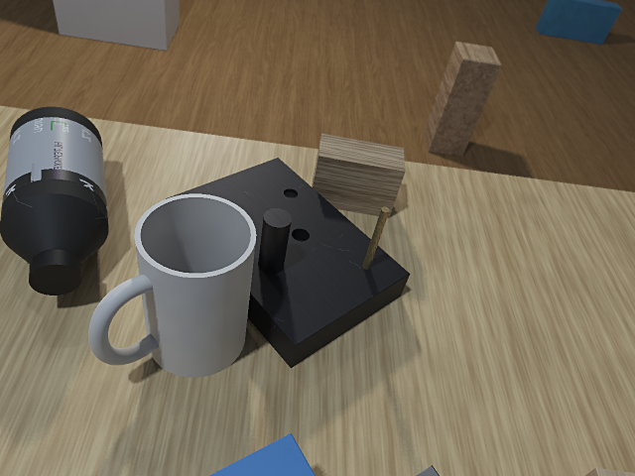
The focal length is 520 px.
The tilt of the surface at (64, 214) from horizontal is 40 deg.
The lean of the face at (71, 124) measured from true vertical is 63 deg.
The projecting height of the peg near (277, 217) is 4.7 cm.
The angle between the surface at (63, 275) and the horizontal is 90 deg.
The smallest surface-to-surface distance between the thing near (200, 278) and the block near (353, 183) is 13.5 cm.
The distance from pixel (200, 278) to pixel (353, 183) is 21.7 cm.
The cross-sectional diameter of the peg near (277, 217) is 1.9 cm.
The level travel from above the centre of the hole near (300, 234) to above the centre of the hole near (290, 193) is 4.9 cm.
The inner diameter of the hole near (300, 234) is 1.4 cm.
